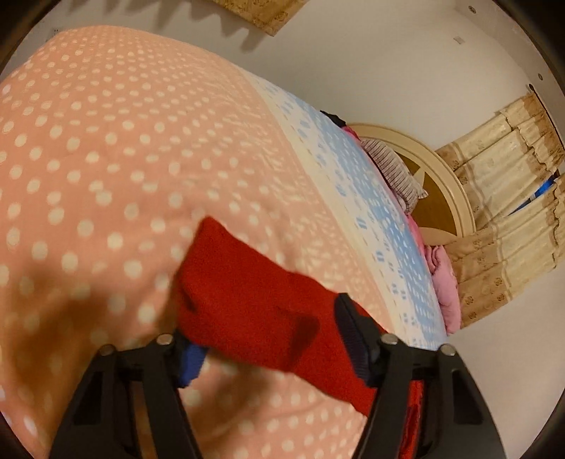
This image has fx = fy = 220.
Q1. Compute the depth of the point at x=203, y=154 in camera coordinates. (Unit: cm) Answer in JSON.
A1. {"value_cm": 15.0}

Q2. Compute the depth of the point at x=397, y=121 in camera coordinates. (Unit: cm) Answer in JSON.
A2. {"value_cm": 137.6}

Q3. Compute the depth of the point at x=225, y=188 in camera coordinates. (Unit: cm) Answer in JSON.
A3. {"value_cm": 15.0}

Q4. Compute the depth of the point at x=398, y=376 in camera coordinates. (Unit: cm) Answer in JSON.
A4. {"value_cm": 5.2}

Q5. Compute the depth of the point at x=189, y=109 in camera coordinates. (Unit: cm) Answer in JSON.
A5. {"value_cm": 16.3}

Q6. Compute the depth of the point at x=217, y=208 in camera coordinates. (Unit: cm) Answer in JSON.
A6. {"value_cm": 13.6}

